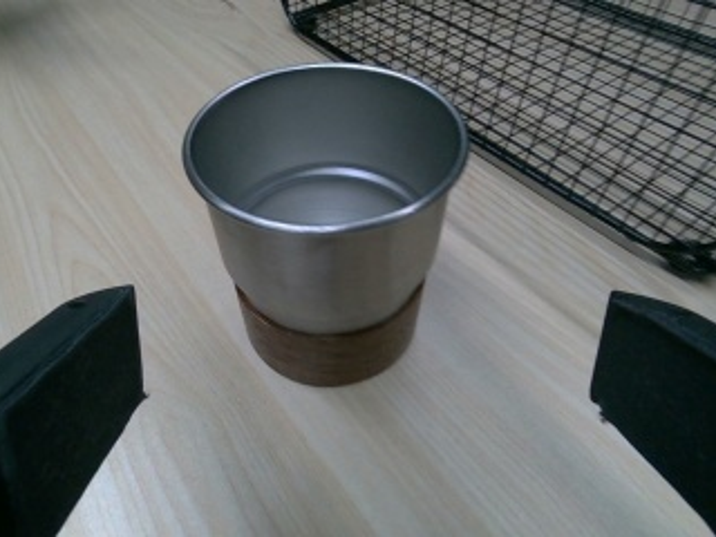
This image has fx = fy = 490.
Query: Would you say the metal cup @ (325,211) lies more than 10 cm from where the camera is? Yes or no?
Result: Yes
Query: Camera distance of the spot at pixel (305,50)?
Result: 34.6 cm
